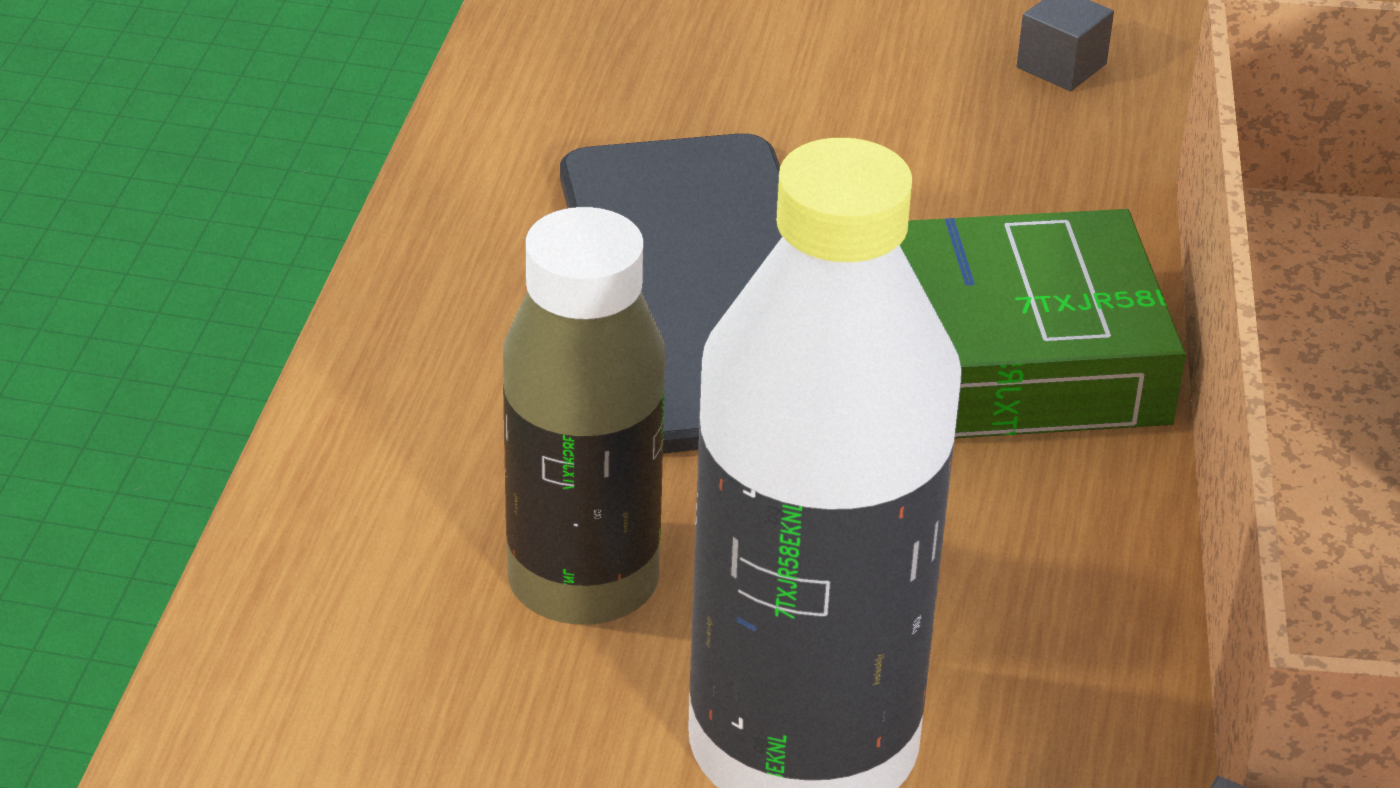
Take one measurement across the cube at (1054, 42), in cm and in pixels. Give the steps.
True span: about 3.2 cm
Endpoints: (1020, 37), (1108, 50)
Span in the image = sqrt((1108 - 1020)^2 + (50 - 37)^2) = 89 px
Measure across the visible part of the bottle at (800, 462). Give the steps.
True span: about 6.0 cm
Endpoints: (698, 458), (950, 470)
Span in the image = sqrt((950 - 698)^2 + (470 - 458)^2) = 252 px
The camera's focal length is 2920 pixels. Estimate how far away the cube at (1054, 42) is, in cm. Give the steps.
Distance = focal length * true span / span in the image = 2920 * 3.2 / 89 = 105.0 cm
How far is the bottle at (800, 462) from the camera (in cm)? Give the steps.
Distance = focal length * true span / span in the image = 2920 * 6.0 / 252 = 69.5 cm
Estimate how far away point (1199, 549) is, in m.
0.834
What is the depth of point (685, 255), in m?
0.919
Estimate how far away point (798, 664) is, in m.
0.716
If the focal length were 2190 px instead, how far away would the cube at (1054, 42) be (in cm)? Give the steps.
Distance = focal length * true span / span in the image = 2190 * 3.2 / 89 = 78.7 cm
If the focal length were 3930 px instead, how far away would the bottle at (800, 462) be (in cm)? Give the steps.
Distance = focal length * true span / span in the image = 3930 * 6.0 / 252 = 93.6 cm
